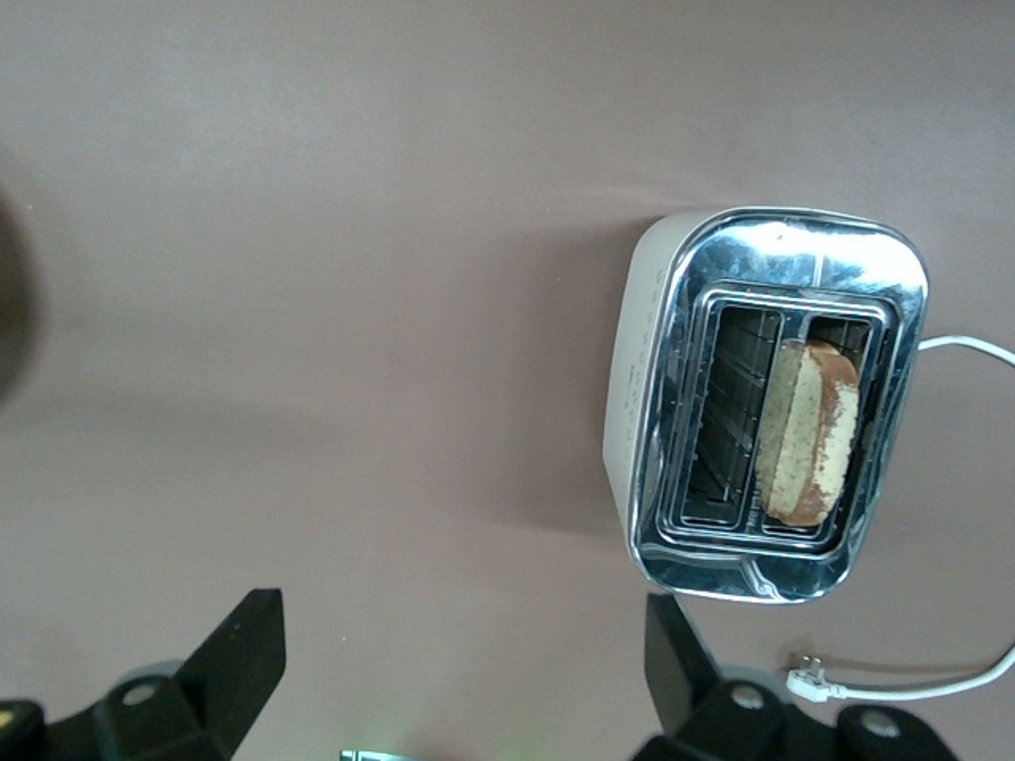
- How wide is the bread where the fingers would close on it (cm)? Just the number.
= 5.4
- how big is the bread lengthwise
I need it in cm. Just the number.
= 10.6
